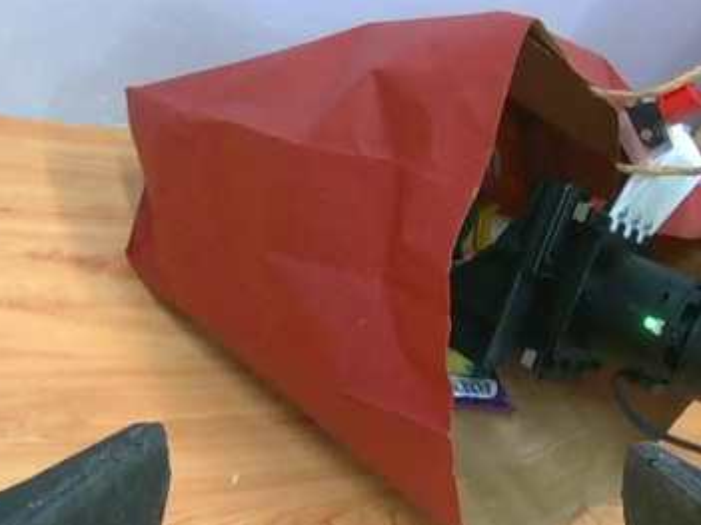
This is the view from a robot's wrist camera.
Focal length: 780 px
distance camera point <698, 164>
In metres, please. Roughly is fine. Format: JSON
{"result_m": 0.39}
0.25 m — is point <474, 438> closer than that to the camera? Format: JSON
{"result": false}
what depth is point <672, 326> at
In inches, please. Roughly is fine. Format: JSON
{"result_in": 14}
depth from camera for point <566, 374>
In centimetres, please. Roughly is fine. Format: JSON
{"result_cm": 41}
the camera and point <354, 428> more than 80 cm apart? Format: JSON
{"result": false}
